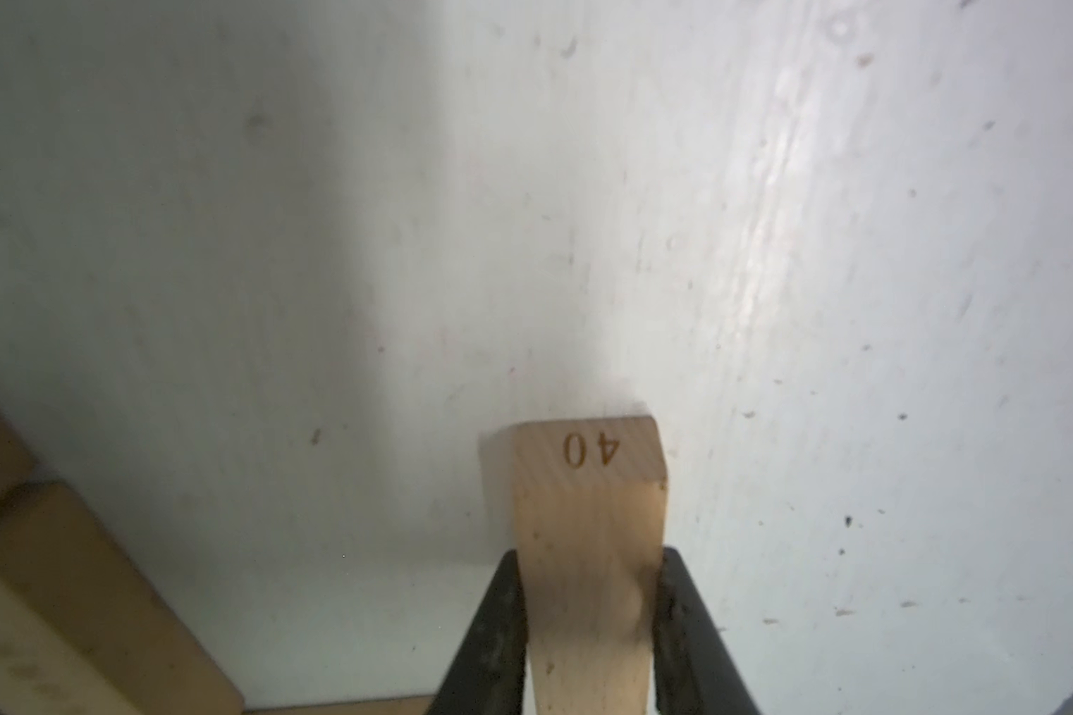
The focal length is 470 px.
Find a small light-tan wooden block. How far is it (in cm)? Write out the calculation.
Location: (589, 470)
Edges: (522, 577), (658, 573)
Apparent size = √((658 - 522)² + (577 - 573)²) = 136 px
Actual size ≈ 2.3 cm
Depth = focal length × actual size / apparent size = 470 × 2.3 / 136 = 7.9 cm
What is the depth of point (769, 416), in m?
0.080
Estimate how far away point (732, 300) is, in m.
0.069
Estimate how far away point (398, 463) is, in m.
0.080
